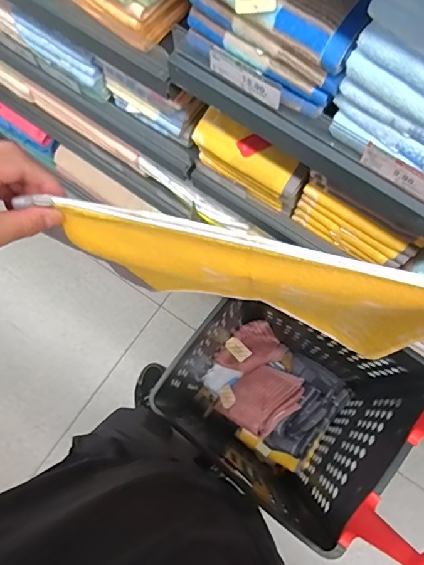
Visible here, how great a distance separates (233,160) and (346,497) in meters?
0.65

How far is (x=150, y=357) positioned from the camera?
61.73 inches

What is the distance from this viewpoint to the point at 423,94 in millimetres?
437

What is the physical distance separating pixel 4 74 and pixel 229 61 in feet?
3.56

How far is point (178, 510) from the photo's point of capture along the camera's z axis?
1.245 ft

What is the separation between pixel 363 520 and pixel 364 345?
1.112 feet

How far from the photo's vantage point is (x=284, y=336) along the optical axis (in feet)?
4.38

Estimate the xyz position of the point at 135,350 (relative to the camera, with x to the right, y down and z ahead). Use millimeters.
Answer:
(-267, 244, 1597)

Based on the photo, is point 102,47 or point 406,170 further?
point 102,47

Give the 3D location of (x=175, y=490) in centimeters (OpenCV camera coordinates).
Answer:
(-3.4, 19.5, 41.0)

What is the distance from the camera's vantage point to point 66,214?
39.4 cm

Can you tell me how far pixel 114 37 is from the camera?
2.413ft

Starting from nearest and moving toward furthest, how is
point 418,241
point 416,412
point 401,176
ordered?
point 401,176, point 418,241, point 416,412

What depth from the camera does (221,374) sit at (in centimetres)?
133.8

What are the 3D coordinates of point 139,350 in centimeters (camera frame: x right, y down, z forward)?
(-25.2, 24.3, 159.6)

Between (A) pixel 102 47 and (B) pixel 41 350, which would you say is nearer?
(A) pixel 102 47

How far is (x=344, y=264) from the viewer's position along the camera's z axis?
335mm

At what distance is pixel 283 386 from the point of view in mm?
1204

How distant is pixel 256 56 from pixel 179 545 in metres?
0.52

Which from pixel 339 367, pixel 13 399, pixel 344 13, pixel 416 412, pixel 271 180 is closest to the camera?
pixel 344 13

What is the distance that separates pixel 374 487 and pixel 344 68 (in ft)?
2.17

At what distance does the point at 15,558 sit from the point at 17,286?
153.9 cm

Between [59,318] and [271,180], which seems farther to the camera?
[59,318]
